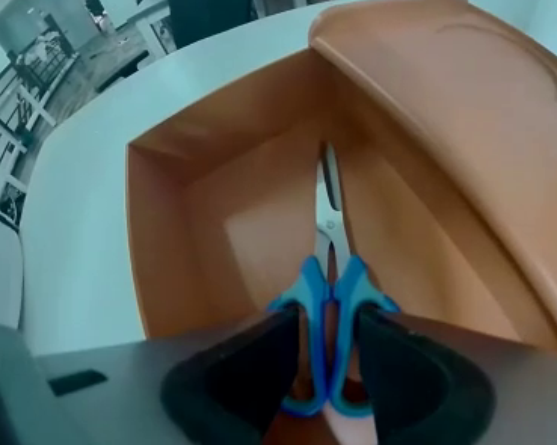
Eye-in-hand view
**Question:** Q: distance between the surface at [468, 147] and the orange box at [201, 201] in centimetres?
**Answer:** 15.5cm

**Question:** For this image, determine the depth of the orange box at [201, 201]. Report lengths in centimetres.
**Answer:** 15.7cm

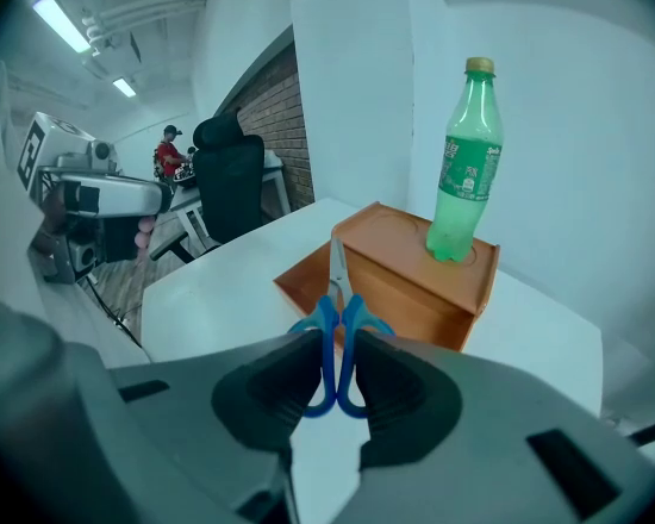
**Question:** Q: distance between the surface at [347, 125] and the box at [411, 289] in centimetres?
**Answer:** 42.3cm

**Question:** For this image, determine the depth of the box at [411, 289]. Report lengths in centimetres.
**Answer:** 24.2cm

